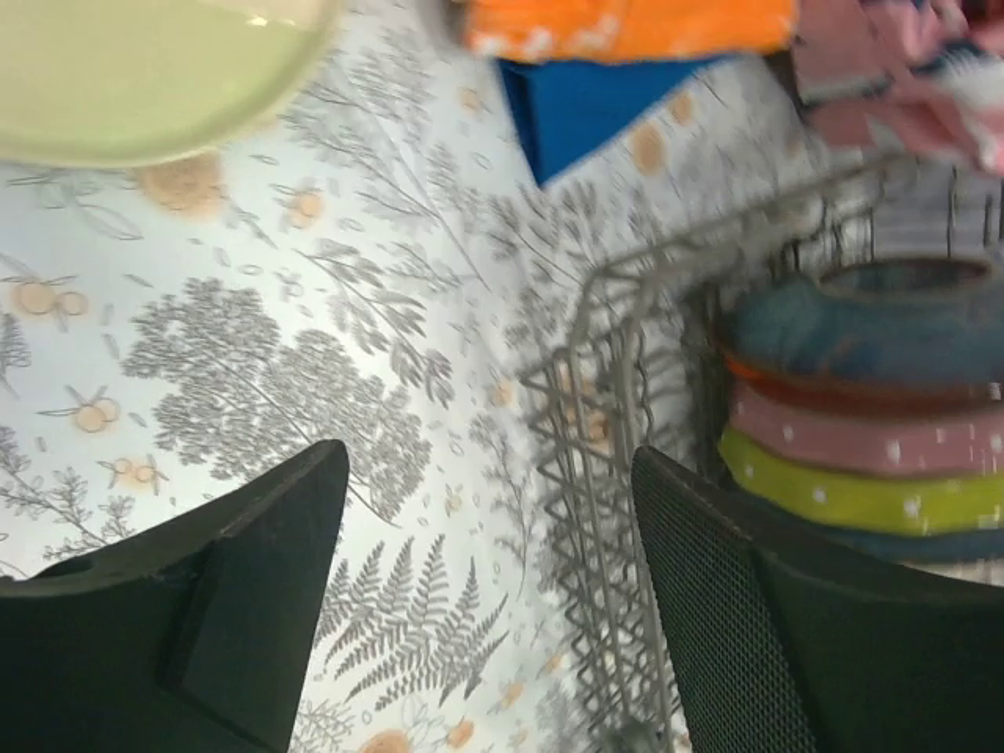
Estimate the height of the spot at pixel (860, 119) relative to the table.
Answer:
It's 2.1 inches up.
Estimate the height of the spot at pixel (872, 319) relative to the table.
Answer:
Its height is 4.6 inches.
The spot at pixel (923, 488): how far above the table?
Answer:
Its height is 6.2 inches.
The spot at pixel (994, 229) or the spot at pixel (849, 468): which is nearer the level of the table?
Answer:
It's the spot at pixel (994, 229).
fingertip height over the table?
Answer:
I'd estimate 6.1 inches.
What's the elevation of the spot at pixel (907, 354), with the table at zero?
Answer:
It's 5.5 inches up.
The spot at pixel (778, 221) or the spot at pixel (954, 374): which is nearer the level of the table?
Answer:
It's the spot at pixel (778, 221).
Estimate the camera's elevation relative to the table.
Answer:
It's 10.6 inches up.
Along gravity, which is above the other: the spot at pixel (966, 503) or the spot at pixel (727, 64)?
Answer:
It's the spot at pixel (966, 503).
